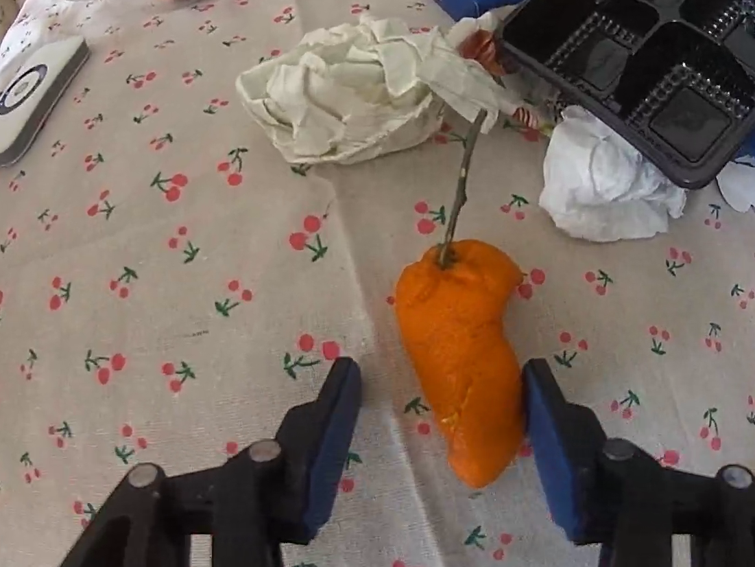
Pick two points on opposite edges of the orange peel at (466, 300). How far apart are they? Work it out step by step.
True span ~ 3.3 cm
Edges: (393, 300), (509, 300)
Span in pixels = 509 - 393 = 116 px
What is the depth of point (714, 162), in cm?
10.5
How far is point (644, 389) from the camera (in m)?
0.135
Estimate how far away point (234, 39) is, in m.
0.186
